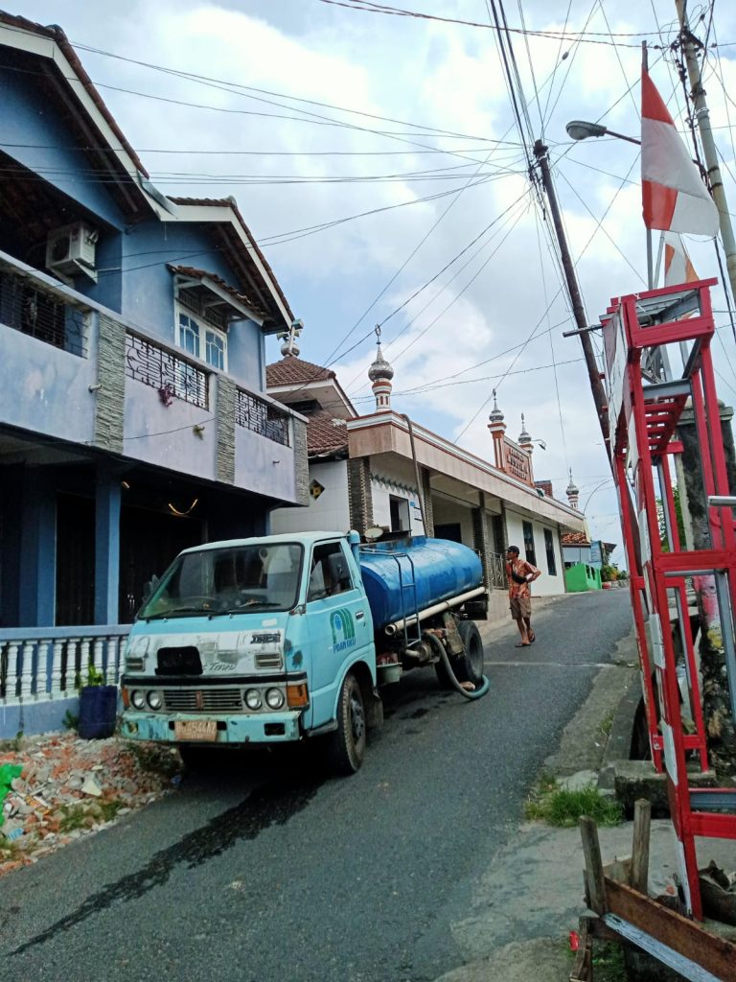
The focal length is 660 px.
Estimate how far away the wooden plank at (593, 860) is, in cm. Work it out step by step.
Edge pixels: (589, 817), (597, 915)
Physical size ≈ 36.4 cm
Apparent size = √((597 − 589)² + (915 − 817)²) = 98 px
Distance = focal length × physical size / apparent size = 660 × 36.4 / 98 = 245.1 cm
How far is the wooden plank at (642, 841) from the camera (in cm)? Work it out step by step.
Edge pixels: (643, 799), (638, 891)
Physical size ≈ 34.1 cm
Apparent size = √((643 − 638)² + (891 − 799)²) = 92 px
Distance = focal length × physical size / apparent size = 660 × 34.1 / 92 = 244.6 cm
